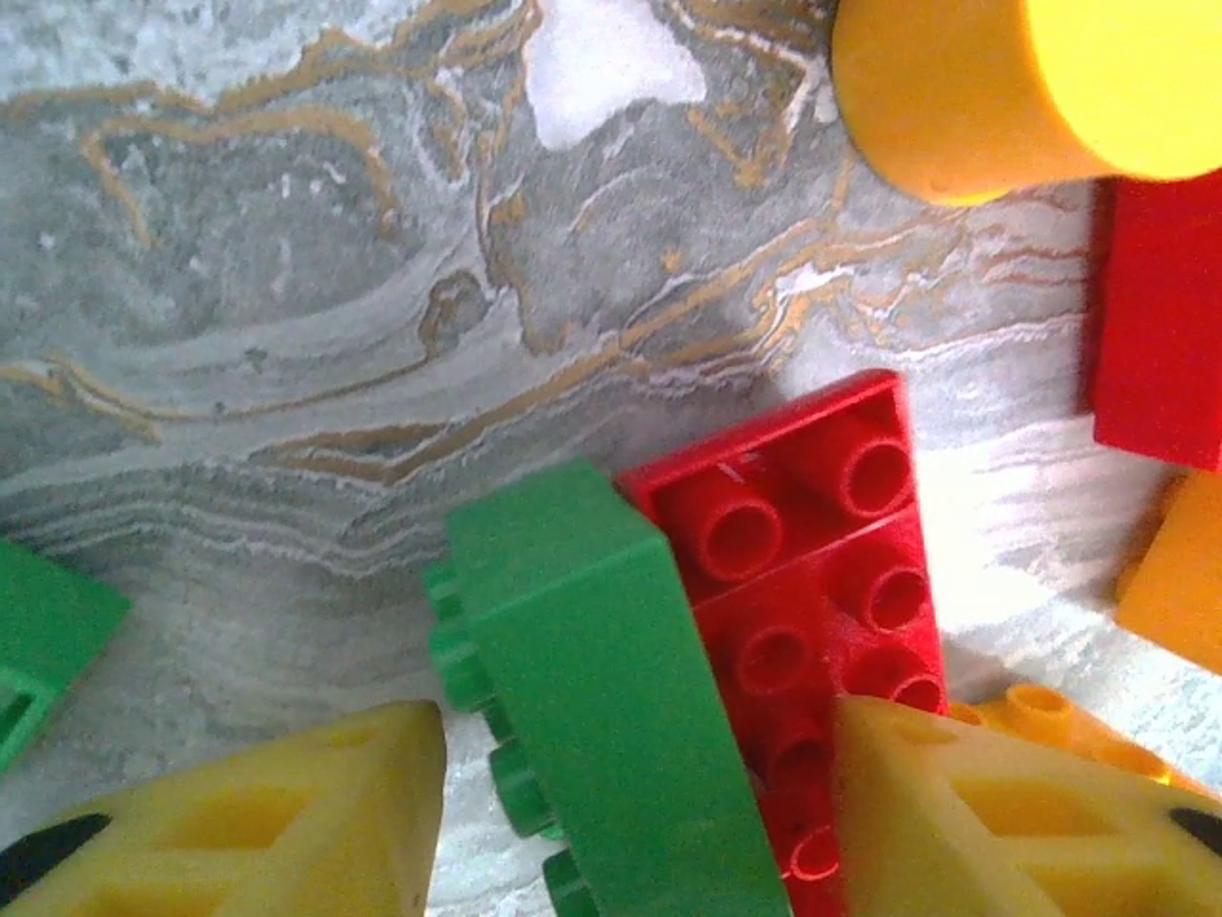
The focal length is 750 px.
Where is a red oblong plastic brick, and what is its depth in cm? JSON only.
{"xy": [804, 511], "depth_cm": 8.4}
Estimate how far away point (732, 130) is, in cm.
9.2
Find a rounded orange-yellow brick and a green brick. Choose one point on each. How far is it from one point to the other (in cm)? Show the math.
Rounded orange-yellow brick: at (974, 100), depth ≈ 7.6 cm
Green brick: at (566, 639), depth ≈ 6.6 cm
Difference across the image ≈ 6.7 cm
Depth difference = 7.6 − 6.6 = 1.0 cm
Distance = √(difference across the image² + depth difference²) = √(6.7² + 1.0²) = 6.8 cm
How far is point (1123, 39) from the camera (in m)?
0.068
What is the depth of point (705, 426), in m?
0.100
